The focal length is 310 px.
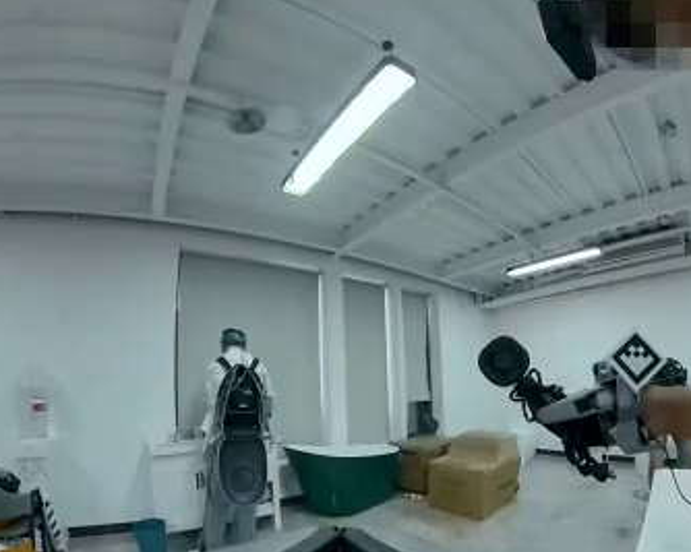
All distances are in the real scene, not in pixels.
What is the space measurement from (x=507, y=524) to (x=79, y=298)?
13.654 ft

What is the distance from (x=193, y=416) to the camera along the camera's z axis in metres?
2.482

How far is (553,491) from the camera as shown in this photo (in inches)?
95.34

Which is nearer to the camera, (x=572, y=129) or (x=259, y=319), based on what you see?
(x=572, y=129)

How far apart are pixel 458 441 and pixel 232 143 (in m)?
3.337

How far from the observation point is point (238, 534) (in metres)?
1.567

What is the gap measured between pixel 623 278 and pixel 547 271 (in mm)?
1164

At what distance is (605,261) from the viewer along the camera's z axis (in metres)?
3.639

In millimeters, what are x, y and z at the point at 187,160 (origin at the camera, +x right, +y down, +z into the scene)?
(-1191, -942, 2336)

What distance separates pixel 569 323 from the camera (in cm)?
415.2

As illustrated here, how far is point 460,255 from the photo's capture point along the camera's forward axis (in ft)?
14.066

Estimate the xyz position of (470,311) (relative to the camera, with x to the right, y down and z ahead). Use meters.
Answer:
(2.097, 0.520, 5.050)

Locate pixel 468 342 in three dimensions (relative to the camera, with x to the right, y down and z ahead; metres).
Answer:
(2.006, 1.002, 4.795)

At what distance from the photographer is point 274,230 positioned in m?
3.216

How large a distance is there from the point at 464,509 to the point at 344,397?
173.9 centimetres

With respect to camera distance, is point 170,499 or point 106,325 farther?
point 106,325

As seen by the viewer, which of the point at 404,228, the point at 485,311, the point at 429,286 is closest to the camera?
the point at 404,228

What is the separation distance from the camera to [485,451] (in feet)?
8.190

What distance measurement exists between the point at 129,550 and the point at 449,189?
3785mm

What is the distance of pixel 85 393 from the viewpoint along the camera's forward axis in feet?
6.568

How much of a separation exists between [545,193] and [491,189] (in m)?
0.567

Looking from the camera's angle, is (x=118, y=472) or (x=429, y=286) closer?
(x=118, y=472)

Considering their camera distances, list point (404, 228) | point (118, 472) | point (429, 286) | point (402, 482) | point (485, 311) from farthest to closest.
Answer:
point (485, 311), point (429, 286), point (404, 228), point (402, 482), point (118, 472)
